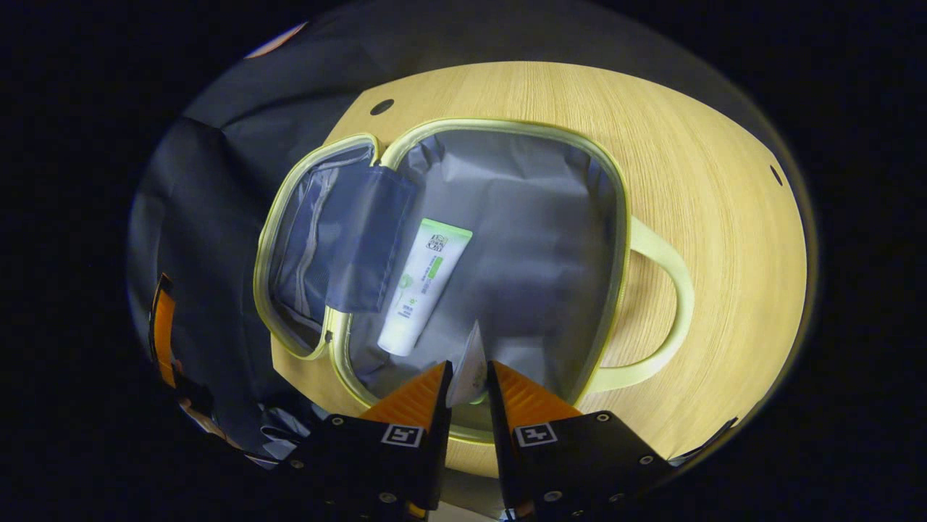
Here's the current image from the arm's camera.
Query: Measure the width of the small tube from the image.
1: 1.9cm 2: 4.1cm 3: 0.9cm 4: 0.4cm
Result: 2
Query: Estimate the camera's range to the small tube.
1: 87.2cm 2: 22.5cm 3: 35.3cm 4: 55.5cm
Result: 2
